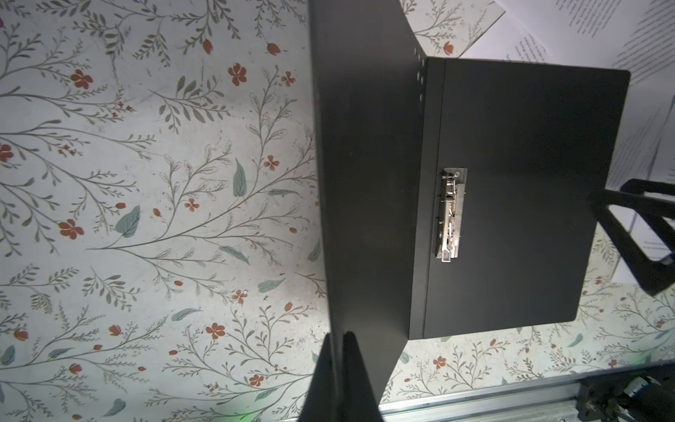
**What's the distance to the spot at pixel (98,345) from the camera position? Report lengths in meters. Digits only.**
0.248

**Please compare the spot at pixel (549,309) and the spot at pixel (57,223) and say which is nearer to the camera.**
spot at pixel (57,223)

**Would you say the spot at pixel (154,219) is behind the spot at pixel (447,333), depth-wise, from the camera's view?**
no

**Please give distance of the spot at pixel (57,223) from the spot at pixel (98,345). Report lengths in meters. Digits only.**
0.125

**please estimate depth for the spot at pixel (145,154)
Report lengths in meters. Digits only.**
0.220

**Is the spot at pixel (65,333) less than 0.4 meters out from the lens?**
yes

